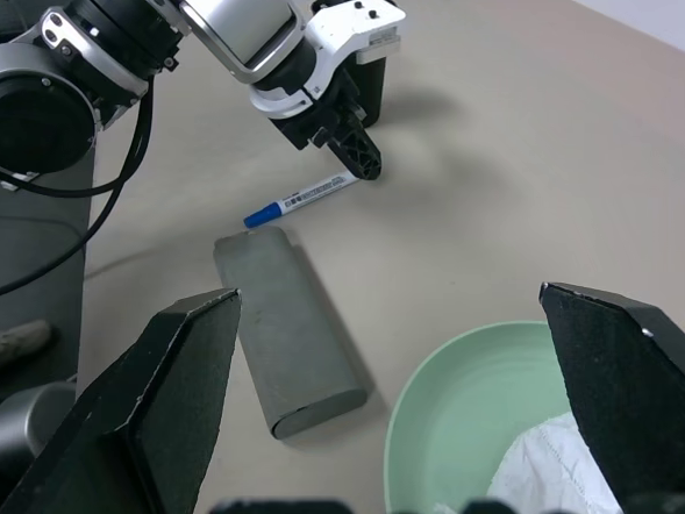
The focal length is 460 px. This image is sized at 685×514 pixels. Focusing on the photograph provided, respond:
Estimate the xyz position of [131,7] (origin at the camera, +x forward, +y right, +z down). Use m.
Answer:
(0.254, -0.119, -0.141)

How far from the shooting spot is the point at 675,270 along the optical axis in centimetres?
34.9

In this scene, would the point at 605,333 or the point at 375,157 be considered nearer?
the point at 605,333

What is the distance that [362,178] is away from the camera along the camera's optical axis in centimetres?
40.9

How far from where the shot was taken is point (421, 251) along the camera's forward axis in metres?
0.36

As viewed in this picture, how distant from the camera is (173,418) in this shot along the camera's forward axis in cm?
6.8

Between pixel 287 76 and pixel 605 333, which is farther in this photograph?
pixel 287 76

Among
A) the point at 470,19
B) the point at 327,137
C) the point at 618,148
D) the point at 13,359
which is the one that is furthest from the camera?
the point at 13,359

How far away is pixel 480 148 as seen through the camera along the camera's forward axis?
45.9 cm

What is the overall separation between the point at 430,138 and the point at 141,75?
0.942 feet

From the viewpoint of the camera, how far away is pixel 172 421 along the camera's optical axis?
6.8 cm

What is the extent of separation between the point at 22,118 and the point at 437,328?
28.0 cm

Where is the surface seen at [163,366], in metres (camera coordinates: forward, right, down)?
(0.067, -0.026, 0.016)

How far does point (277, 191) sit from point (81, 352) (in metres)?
0.20

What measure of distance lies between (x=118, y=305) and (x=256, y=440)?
147mm

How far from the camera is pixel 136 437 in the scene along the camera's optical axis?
0.194 feet

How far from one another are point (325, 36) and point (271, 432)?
25.6cm

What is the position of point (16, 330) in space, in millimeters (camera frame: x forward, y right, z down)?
(990, -718, 163)

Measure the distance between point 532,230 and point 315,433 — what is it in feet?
0.79

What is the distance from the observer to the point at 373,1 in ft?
1.09

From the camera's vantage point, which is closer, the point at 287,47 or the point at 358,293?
the point at 287,47

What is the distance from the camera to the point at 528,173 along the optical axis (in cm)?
43.2

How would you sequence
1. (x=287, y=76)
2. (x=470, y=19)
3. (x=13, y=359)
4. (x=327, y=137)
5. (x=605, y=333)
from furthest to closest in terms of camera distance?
(x=13, y=359)
(x=470, y=19)
(x=327, y=137)
(x=287, y=76)
(x=605, y=333)
